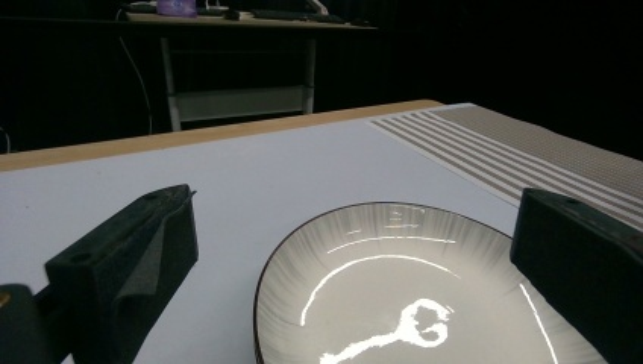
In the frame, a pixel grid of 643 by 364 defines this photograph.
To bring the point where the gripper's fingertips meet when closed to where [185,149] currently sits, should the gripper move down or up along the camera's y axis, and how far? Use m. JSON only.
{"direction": "up", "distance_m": 0.046}

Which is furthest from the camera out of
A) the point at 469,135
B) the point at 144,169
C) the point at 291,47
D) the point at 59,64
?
the point at 291,47

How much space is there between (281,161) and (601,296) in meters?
0.348

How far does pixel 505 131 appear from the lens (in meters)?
0.537

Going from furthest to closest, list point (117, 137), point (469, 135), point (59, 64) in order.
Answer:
1. point (117, 137)
2. point (59, 64)
3. point (469, 135)

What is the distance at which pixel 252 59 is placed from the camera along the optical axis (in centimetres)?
166.0

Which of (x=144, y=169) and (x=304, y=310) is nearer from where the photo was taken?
(x=304, y=310)

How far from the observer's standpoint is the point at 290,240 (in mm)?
203

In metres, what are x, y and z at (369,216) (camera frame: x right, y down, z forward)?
(0.036, 0.025, 0.243)

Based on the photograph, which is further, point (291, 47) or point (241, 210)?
point (291, 47)

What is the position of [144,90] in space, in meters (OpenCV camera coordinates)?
(-0.791, -0.412, 1.472)

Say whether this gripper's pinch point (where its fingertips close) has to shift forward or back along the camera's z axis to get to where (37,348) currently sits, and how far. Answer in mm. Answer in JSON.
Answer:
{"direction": "back", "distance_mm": 67}

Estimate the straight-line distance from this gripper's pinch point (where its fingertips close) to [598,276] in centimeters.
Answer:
6.6

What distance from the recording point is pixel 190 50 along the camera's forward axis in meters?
1.514

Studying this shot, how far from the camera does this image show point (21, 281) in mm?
214

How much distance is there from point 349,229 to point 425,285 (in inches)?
2.53

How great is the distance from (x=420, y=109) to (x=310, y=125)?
0.214 meters

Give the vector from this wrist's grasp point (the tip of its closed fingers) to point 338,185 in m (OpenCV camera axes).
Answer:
(0.009, -0.002, 0.243)

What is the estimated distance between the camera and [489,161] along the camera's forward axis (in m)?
0.434

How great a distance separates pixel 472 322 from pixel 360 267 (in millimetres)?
77

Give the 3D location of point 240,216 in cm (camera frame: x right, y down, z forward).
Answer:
(-7.2, 3.1, 29.6)

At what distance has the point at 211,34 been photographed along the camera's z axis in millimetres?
1120

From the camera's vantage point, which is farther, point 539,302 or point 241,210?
point 241,210

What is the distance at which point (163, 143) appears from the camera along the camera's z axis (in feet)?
1.460

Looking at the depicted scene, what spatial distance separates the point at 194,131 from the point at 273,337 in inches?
15.73

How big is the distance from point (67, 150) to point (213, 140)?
17.6 centimetres

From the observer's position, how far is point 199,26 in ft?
3.581
